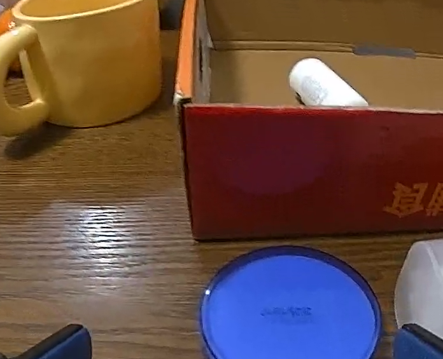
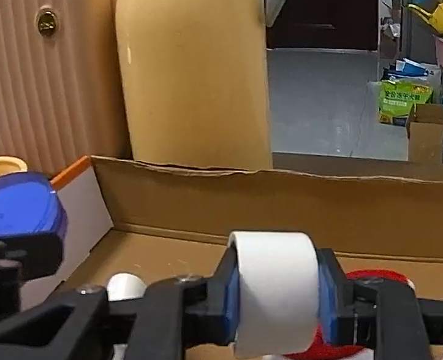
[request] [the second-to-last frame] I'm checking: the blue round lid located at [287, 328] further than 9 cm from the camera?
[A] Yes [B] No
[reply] [A] Yes
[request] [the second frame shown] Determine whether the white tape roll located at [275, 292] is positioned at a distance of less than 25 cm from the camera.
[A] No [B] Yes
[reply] [B] Yes
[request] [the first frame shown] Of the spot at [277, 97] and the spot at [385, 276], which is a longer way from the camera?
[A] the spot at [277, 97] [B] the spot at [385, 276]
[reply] [A] the spot at [277, 97]
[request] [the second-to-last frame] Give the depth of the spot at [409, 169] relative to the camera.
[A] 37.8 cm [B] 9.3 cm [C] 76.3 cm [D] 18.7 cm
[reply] [D] 18.7 cm
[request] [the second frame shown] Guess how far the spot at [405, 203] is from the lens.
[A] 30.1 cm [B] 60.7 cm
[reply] [A] 30.1 cm
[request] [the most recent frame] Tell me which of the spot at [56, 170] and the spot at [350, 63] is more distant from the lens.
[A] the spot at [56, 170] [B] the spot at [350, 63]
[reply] [B] the spot at [350, 63]
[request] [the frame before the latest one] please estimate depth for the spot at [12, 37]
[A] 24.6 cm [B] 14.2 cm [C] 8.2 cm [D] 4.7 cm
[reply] [A] 24.6 cm
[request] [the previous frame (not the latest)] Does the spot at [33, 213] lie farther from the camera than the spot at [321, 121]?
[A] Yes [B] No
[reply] [A] Yes
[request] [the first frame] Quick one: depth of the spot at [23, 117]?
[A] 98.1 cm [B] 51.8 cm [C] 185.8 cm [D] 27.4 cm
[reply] [D] 27.4 cm
